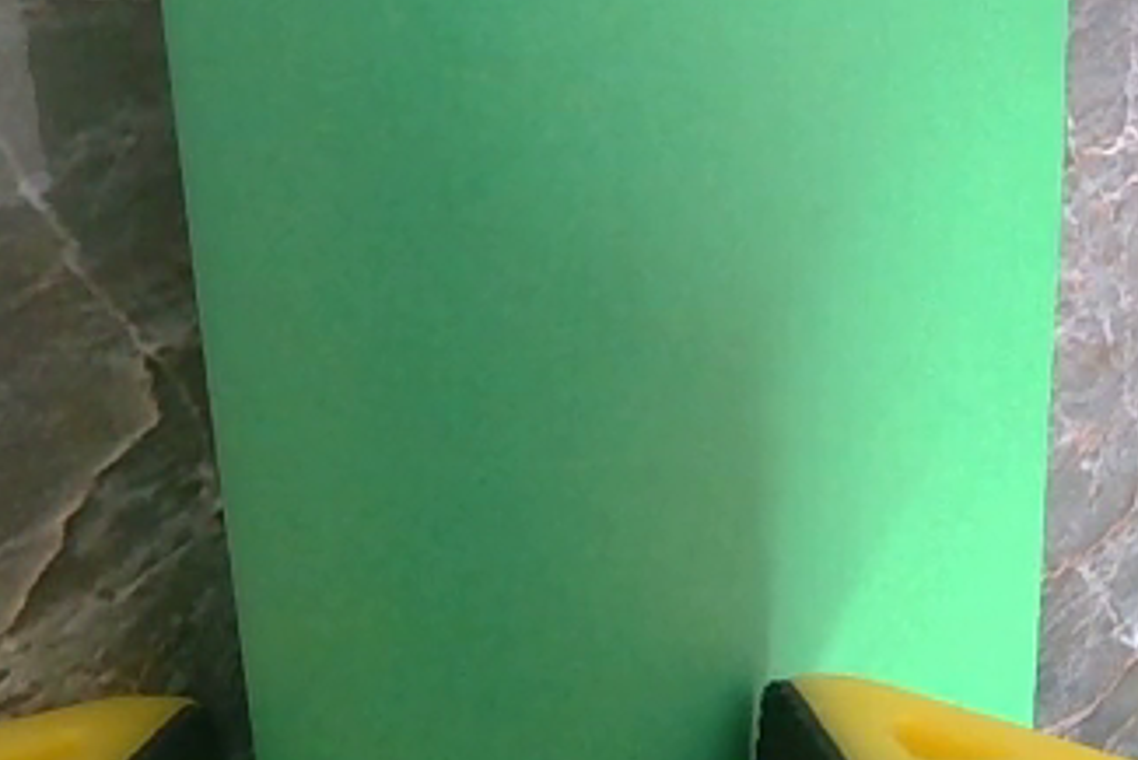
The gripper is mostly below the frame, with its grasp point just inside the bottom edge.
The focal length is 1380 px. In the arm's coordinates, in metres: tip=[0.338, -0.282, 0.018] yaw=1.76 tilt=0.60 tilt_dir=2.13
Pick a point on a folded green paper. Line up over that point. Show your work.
Folded green paper: at (614, 155)
Going straight down, the gripper lands at: (473, 737)
Error right in the image ≈ 0.004 m
Error up in the image ≈ 0.041 m
Image right, in the arm's axes = (cos(yaw), sin(yaw)) = (cos(1.76), sin(1.76)) = (-0.188, 0.982)
Image up, in the arm's axes = (-sin(yaw), cos(yaw)) = (-0.982, -0.188)
Move = error right × image right + error up × image up = 0.004 × (-0.188, 0.982) + 0.041 × (-0.982, -0.188) = (-0.041, -0.004) m
Target = tip + move = (0.338, -0.282) + (-0.041, -0.004) = (0.297, -0.286) m
Length of the move = √((-0.041)² + (-0.004)²) = 0.041 m
Lined up before moving (within 0.02 m)? 0.041 ≥ 0.02, so no
